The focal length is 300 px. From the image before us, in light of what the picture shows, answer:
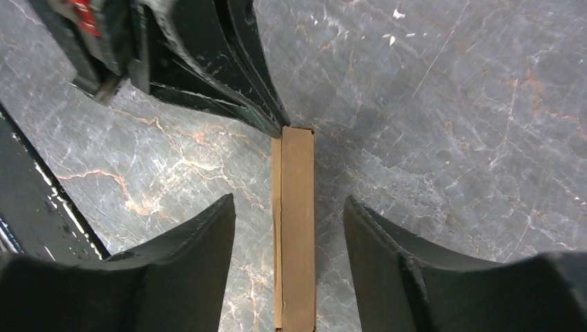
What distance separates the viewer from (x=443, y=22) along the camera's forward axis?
0.271 m

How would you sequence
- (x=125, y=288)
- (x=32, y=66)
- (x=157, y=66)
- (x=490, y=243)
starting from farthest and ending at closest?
(x=32, y=66), (x=490, y=243), (x=157, y=66), (x=125, y=288)

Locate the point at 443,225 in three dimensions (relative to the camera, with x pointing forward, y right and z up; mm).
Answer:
(265, 135, -52)

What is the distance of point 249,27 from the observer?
0.418 feet

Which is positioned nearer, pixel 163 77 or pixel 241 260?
pixel 163 77

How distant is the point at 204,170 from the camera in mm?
277

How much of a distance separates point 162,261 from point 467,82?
0.291 meters

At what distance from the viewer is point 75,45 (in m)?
0.097

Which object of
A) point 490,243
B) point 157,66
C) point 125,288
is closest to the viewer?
point 125,288

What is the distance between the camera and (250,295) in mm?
271

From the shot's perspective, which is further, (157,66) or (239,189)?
(239,189)

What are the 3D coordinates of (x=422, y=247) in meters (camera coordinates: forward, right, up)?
(0.082, 0.036, -0.022)

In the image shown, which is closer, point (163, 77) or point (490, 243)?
point (163, 77)

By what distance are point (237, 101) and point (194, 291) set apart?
10.0cm

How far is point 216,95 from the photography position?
0.509 feet

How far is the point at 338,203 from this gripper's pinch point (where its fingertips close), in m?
0.129

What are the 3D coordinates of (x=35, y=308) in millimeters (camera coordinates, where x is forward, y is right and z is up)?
(38, -32, -18)

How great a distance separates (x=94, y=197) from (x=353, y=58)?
0.276 meters

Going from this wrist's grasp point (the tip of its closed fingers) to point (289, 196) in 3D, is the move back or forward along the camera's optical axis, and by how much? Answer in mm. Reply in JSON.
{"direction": "forward", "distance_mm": 36}

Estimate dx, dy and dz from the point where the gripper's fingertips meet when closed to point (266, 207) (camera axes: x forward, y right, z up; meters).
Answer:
(0.124, -0.022, -0.020)

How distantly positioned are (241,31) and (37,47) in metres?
0.289

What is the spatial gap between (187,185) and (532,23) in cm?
34.6

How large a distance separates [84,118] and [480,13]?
383mm

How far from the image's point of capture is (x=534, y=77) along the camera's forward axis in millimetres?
265

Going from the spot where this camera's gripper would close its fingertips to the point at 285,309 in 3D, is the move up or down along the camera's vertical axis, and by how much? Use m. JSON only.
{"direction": "down", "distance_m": 0.070}

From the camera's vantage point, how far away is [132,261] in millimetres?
68

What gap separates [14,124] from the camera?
0.948ft
